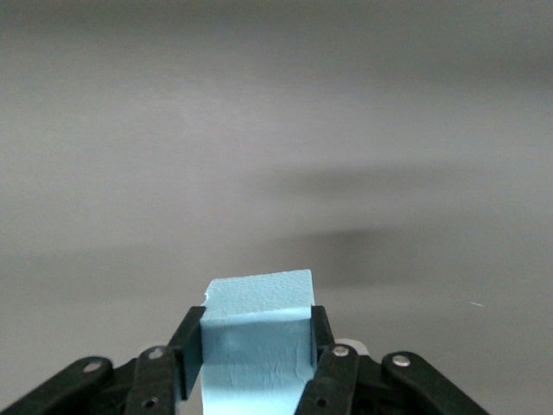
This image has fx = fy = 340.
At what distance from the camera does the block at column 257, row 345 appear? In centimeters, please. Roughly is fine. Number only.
14
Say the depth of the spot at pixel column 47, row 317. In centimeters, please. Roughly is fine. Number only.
42
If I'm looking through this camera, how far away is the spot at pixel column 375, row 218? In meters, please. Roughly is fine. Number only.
0.39
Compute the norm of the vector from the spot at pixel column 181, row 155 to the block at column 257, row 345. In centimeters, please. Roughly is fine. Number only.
27
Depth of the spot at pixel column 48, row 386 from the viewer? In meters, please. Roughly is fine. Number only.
0.10
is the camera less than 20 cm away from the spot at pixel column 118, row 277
no
